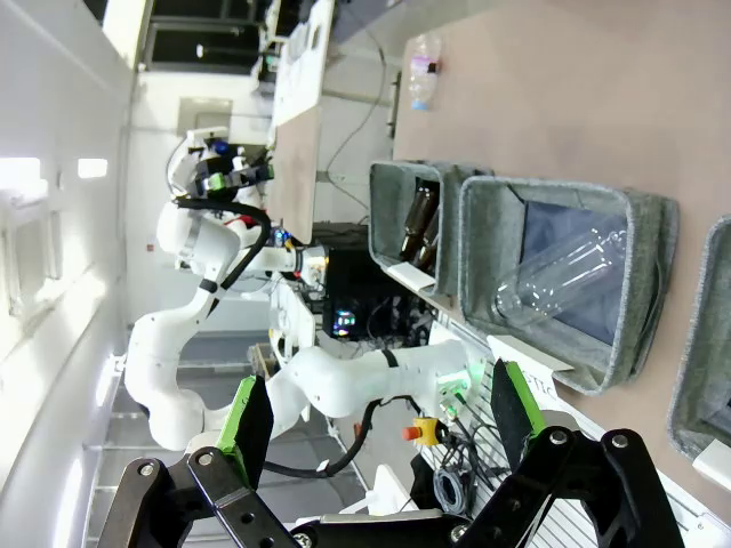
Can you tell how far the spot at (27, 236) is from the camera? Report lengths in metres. 2.22m or so.
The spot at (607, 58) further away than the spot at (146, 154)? No
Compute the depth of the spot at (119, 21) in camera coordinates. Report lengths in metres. It's 4.11m away.
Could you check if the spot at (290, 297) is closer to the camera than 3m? Yes
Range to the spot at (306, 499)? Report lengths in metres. Close to 3.60m.
